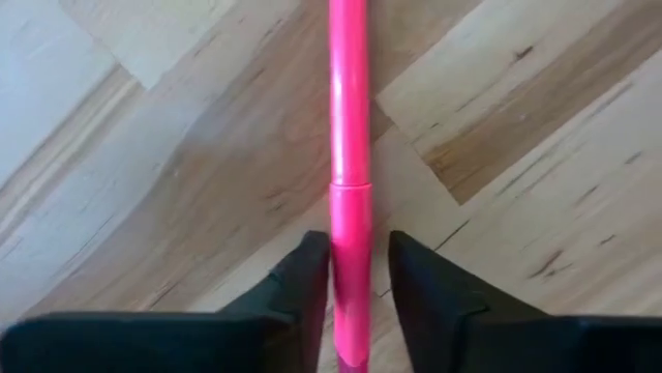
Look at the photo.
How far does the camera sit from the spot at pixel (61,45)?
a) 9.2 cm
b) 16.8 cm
a)
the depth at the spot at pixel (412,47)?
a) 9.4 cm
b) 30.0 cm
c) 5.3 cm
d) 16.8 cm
a)
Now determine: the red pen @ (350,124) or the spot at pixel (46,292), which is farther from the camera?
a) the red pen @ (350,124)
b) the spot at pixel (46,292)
b)
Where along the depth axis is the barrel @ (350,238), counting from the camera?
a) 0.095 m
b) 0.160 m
a)
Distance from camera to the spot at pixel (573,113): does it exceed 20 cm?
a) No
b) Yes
a)
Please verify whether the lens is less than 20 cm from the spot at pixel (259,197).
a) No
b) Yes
b)
